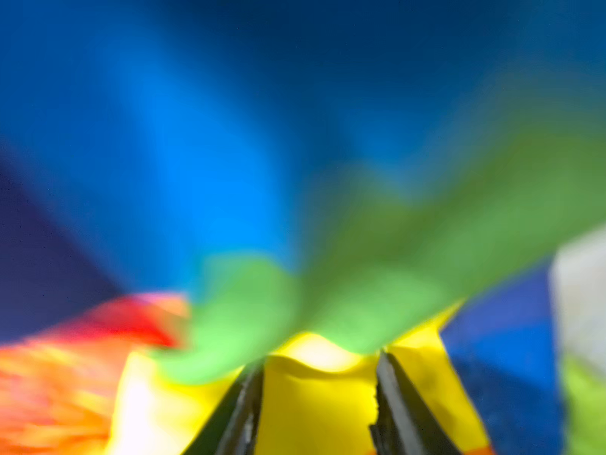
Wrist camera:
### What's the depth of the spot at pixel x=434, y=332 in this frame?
Looks like 11 cm.

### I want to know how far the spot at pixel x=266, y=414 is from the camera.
The depth is 12 cm.

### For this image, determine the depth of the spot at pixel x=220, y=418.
7 cm.

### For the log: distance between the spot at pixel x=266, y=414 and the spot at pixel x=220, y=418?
About 6 cm.

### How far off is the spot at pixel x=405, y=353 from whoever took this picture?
Close to 12 cm.

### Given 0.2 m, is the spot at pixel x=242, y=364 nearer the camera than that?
Yes.

